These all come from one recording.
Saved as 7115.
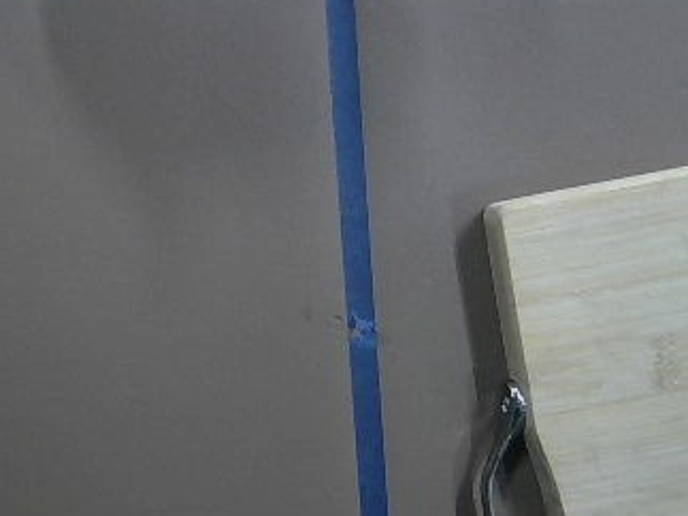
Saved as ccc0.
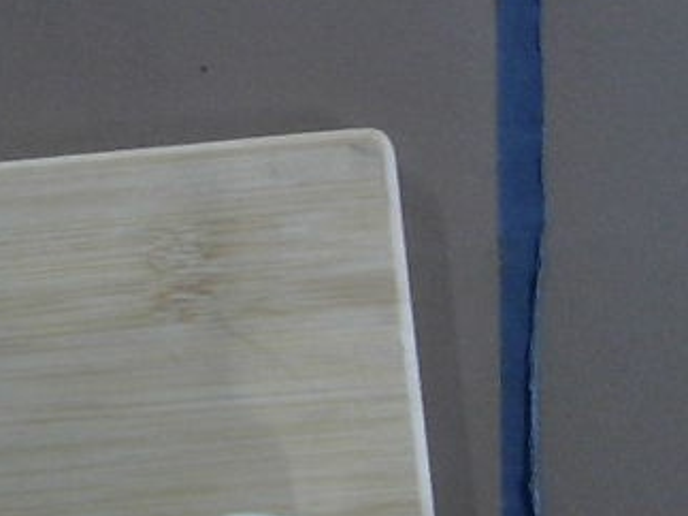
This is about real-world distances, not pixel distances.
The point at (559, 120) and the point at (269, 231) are 3 inches apart.
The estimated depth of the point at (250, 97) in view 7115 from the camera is 13 inches.
